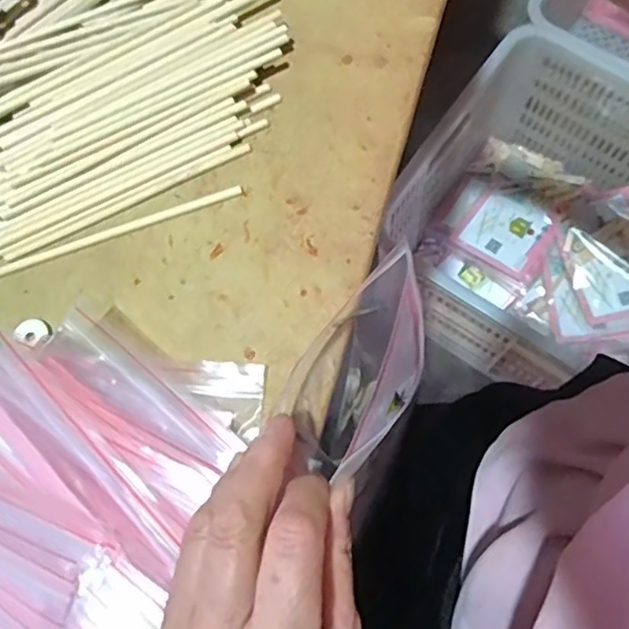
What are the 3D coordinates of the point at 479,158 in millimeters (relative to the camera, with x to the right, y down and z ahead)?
(301, -284, 1080)

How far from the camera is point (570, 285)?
989 millimetres

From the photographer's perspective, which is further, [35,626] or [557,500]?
[557,500]

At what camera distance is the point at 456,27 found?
128.8 centimetres

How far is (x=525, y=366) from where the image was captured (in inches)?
34.04

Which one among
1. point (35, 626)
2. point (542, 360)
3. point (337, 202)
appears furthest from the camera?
point (542, 360)

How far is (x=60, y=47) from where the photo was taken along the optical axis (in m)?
0.378

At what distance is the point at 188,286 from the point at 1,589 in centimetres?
16.1

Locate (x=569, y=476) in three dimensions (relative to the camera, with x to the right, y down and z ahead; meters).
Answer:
(0.156, 0.099, 0.373)

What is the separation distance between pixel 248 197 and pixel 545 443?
0.817ft

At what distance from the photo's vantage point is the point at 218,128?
355mm

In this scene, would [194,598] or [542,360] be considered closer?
[194,598]

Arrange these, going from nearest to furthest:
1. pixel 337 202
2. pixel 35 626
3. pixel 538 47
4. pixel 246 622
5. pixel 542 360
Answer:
pixel 246 622 < pixel 35 626 < pixel 337 202 < pixel 542 360 < pixel 538 47

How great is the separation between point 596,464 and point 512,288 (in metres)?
0.690

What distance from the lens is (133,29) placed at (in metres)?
0.379

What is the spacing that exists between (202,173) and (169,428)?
14.8cm

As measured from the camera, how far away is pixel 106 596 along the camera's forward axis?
273 mm

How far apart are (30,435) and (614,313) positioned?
35.27 inches

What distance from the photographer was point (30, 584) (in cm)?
27.5

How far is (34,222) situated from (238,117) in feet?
0.430

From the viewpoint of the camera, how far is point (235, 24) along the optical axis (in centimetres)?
37.5

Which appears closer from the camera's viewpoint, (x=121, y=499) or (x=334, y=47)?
(x=121, y=499)

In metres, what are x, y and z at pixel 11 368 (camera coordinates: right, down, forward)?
(-0.142, 0.025, 0.295)
